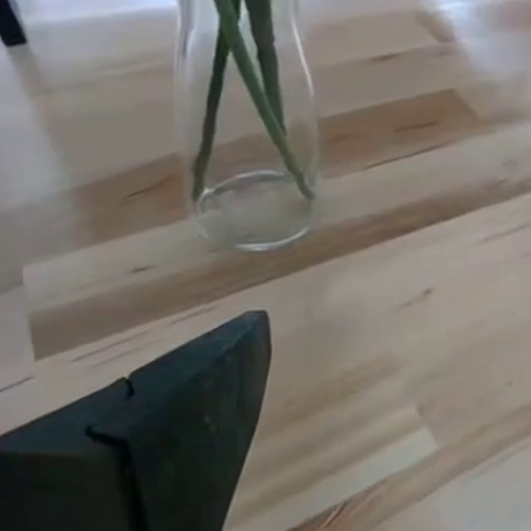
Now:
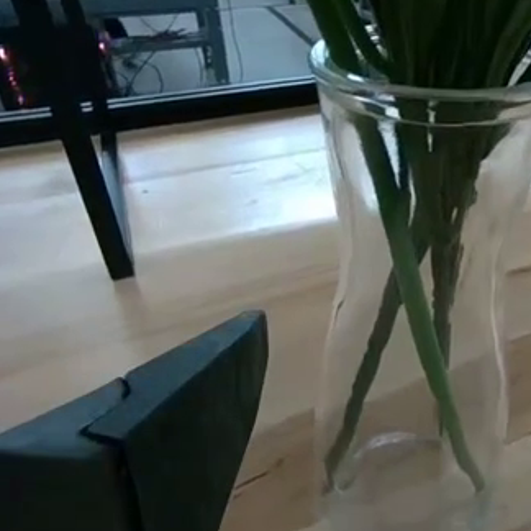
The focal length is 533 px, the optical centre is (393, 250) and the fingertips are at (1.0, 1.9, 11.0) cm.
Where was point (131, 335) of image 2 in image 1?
[30, 91]
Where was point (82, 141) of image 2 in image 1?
out of view
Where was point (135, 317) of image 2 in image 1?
[31, 77]
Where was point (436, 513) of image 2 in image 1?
[279, 216]
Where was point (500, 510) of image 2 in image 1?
[326, 214]
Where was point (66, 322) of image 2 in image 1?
out of view
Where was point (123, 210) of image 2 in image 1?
out of view
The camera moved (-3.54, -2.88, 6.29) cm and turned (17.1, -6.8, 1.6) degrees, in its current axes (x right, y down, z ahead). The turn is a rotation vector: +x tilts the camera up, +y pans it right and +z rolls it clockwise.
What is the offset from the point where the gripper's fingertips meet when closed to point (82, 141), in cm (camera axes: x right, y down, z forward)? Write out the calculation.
Match in image 1: out of view, so can't triangulate
Depth ≈ 22.5 cm
Right of the camera ≈ -13.3 cm
Down from the camera ≈ -4.6 cm
From the fingertips = (right, down, depth) - fingertips = (-13.3, -4.6, 22.5) - (1.0, 1.9, 11.0) = (-14.3, -6.5, 11.5) cm
Between the fingers? no
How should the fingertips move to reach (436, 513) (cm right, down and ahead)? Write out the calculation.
Match in image 1: (279, 216)
Lens distortion: small
Without the rotation = (279, 216) rotated by (-17.1, 6.8, -1.6) degrees = (343, 379)
Disparity in y = 379 - 513 = -134 px
Pixels from centre = 379 - 250 = 129 px
Depth = (focal length · move down - pixels from centre · move ahead) / disparity = (533 · (-2.88) - 129 · 6.29) / (-134) = (-1535.04 - 811.41) / (-134) = -2346.45 / (-134) = 17.5 cm
Right of the camera = (x - centre x) · depth / focal length = (436 - 393) · 17.5 / 533 = 1.4 cm
Down from the camera = (y - centre y) · depth / focal length = (513 - 250) · 17.5 / 533 = 8.6 cm
From the fingertips = (right, down, depth) - fingertips = (1.4, 8.6, 17.5) - (1.0, 1.9, 11.0) = (0.4, 6.7, 6.5) cm
Between the fingers? no
